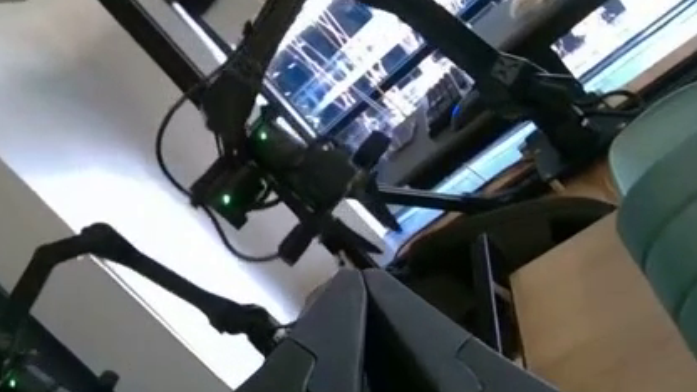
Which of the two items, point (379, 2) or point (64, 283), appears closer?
point (379, 2)

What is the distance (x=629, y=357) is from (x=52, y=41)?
370.2 centimetres

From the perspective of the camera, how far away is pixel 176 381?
108.21 inches

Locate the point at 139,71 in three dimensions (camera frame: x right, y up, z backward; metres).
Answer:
(-1.324, 0.790, -3.371)

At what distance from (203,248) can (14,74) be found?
1.44 m

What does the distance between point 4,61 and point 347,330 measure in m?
3.53

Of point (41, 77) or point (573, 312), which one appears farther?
point (41, 77)

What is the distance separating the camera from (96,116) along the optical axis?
3.10 m

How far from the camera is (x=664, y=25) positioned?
2843mm

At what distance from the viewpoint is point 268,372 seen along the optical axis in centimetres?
6.4

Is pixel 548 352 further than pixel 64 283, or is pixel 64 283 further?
pixel 64 283

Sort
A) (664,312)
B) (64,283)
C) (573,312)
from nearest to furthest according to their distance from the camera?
1. (664,312)
2. (573,312)
3. (64,283)

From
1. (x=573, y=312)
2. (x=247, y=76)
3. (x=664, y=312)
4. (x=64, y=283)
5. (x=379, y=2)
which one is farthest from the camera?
(x=64, y=283)

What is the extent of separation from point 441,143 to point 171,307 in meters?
2.08

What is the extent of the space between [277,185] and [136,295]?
2.37 metres

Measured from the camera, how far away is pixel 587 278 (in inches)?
11.80

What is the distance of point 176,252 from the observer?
9.477 ft

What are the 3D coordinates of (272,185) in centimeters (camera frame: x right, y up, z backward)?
(-8.6, 1.2, -60.6)

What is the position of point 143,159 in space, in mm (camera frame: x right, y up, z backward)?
(-1202, 210, -3114)

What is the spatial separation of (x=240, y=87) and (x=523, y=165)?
0.50 metres

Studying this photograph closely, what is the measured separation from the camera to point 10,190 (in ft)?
8.49

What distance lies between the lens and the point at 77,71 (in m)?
3.21

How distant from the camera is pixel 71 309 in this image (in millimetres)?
2713
